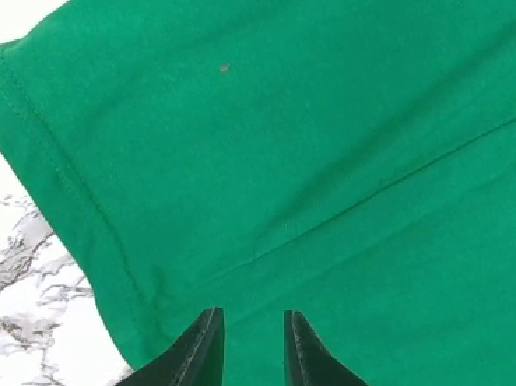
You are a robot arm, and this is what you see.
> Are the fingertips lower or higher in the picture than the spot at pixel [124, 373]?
higher
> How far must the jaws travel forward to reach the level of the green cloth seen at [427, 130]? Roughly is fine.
approximately 90 mm
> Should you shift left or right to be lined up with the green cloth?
right
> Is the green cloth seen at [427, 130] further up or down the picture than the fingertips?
up
